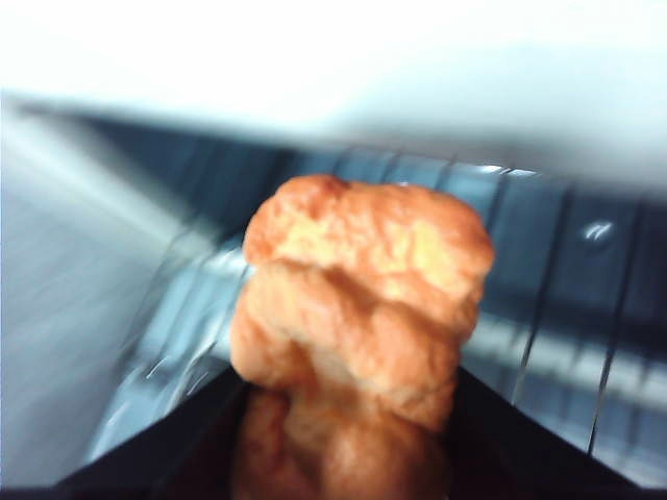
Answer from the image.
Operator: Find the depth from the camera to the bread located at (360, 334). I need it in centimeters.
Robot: Approximately 8.0 centimeters.
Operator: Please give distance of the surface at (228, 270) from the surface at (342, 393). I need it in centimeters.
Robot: Best guess: 16.9 centimeters.
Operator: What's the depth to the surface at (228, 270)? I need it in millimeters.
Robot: Somewhere near 241 millimeters.
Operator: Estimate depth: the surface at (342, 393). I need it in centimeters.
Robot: It's 8.3 centimeters away.
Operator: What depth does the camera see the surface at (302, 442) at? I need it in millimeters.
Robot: About 83 millimeters from the camera.
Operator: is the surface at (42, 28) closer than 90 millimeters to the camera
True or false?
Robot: False
